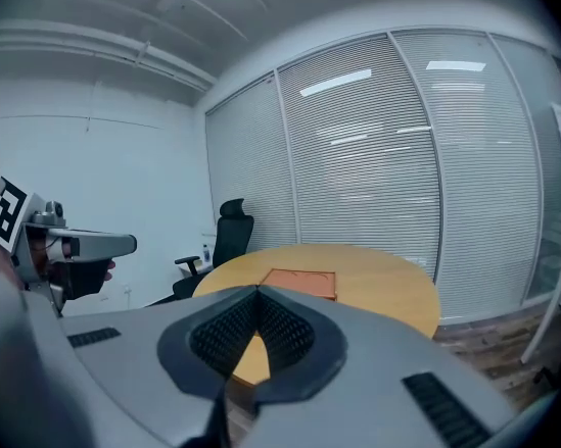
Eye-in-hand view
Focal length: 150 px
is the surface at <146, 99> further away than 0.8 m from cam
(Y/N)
Y

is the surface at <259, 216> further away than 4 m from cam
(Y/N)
N

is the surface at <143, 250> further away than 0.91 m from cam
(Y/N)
Y

